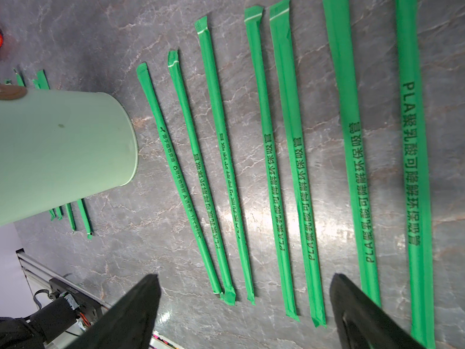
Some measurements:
The cup near (34, 161) lies ahead of the gripper tips, along the gripper axis, by 8 centimetres.
The horizontal offset in the image from the tool tip to the cup near (34, 161) is 16 centimetres left.
